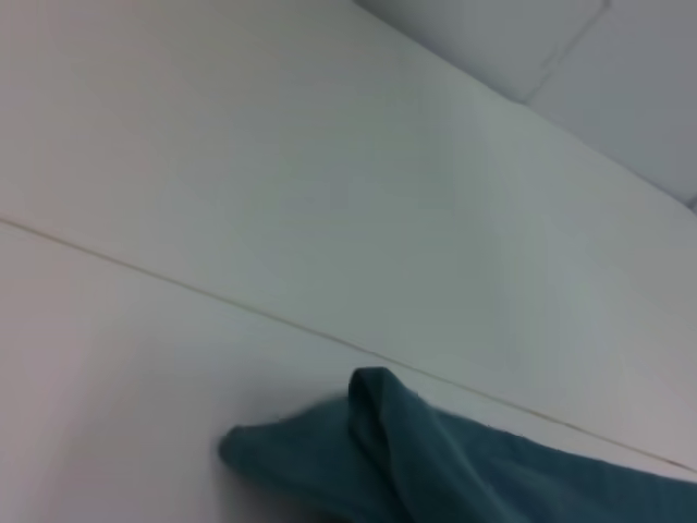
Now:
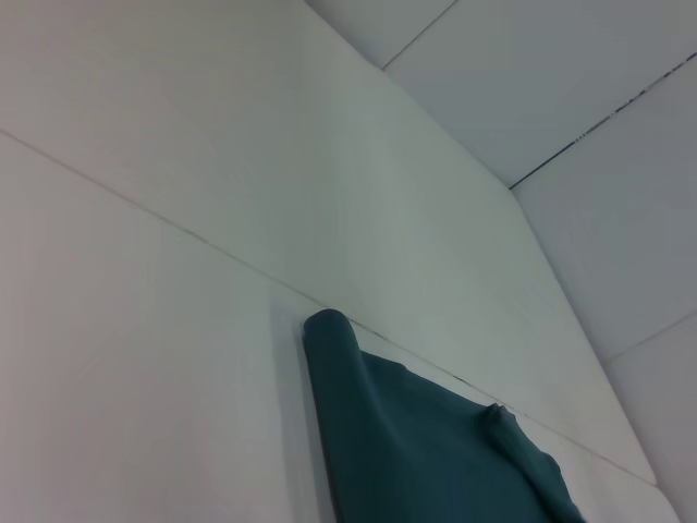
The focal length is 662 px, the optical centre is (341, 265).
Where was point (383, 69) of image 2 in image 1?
[523, 102]
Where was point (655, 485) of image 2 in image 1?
out of view
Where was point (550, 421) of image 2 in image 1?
out of view
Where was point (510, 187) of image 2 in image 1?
[687, 204]
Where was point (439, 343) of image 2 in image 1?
[646, 423]
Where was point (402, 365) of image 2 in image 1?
[606, 462]
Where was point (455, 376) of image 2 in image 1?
[673, 463]
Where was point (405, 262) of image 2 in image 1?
[587, 325]
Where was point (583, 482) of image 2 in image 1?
out of view
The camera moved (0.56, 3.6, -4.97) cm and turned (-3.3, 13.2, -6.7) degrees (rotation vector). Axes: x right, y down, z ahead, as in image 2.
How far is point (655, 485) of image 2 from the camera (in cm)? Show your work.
Match in image 1: out of view, so can't triangulate
Estimated depth ≈ 84.3 cm
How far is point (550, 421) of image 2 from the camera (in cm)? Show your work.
Match in image 1: out of view, so can't triangulate
Estimated depth ≈ 68.2 cm
